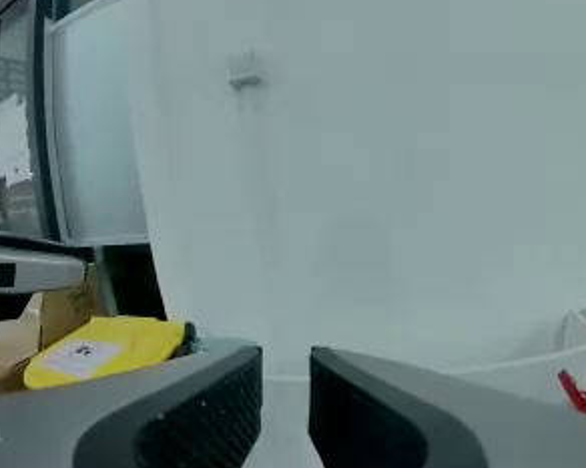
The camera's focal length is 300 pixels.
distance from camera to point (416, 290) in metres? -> 0.748 m.
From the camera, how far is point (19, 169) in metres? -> 1.153 m.
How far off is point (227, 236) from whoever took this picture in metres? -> 0.844 m.
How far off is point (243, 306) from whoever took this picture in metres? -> 0.883 m.
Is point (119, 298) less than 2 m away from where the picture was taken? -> Yes.
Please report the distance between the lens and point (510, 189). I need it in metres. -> 0.636 m.
